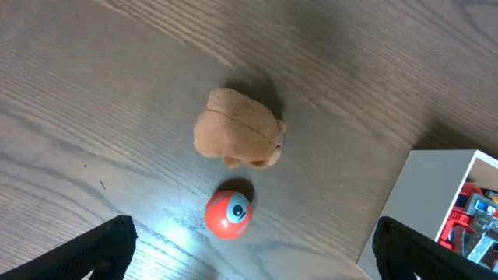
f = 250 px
[request] Let me know the depth of the orange ball. Answer in a sentence.
[reply] I'd estimate 0.292 meters.
[request] i wonder if the orange ball is wider than 0.034 meters
Return a boolean.
[reply] true
[request] Determine the distance from the brown plush toy @ (239, 131) to the orange ball @ (229, 209). Tell me briefly.
[reply] 0.095 meters
[request] Ignore everything else; how wide is the brown plush toy? Tell me briefly.
[reply] Probably around 0.101 meters.
